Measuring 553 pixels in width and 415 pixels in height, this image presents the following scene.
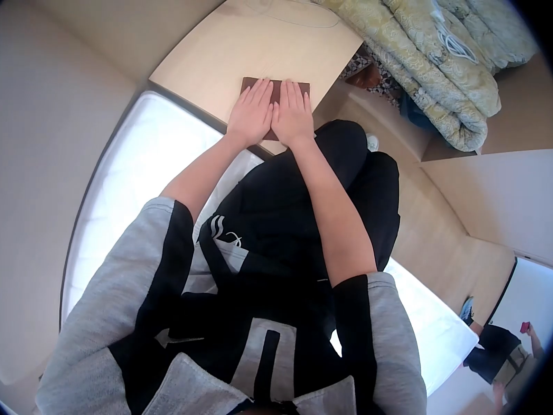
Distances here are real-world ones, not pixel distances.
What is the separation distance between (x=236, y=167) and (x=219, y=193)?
2.70 inches

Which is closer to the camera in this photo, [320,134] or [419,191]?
[320,134]

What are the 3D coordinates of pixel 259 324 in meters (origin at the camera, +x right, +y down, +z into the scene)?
(-0.016, 0.132, 0.215)

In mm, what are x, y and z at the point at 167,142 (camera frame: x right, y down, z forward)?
(-247, -150, 423)

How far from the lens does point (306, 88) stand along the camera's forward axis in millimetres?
423

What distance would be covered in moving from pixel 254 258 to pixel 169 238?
0.174 meters

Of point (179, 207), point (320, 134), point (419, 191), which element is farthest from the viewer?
point (419, 191)

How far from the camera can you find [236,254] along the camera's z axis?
13.75 inches

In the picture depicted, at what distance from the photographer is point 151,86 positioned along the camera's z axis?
41.8 cm

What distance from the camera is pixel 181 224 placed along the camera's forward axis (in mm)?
223

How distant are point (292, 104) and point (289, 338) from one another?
1.378 feet

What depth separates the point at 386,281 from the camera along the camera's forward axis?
21.3cm

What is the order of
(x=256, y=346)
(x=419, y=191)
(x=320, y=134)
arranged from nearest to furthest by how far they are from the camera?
(x=256, y=346) → (x=320, y=134) → (x=419, y=191)

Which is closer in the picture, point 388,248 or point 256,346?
point 256,346

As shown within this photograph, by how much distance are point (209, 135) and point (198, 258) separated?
10.44 inches

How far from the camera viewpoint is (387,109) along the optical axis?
2.930ft

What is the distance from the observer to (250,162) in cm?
44.8

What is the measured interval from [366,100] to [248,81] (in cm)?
73.5

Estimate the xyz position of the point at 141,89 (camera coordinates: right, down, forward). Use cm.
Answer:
(-34.6, -31.2, 41.1)

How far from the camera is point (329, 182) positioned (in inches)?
11.75

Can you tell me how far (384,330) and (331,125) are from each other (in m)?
0.399

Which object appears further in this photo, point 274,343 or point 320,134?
point 320,134

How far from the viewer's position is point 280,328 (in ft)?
0.711
